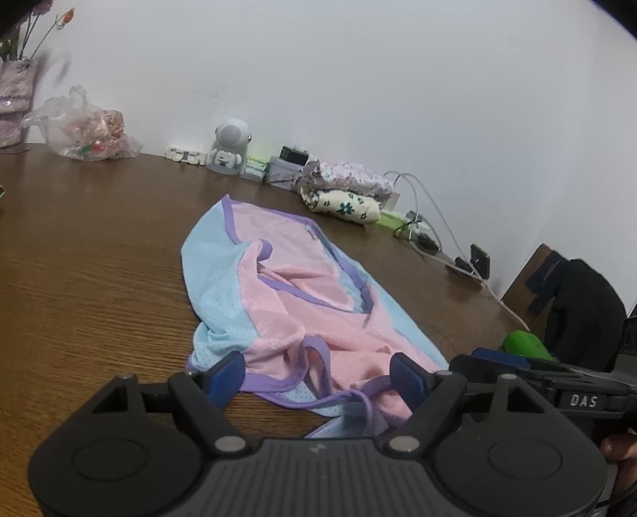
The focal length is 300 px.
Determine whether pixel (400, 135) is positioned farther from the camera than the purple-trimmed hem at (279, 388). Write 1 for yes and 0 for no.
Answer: 1
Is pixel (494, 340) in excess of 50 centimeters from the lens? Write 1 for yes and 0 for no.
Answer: 0
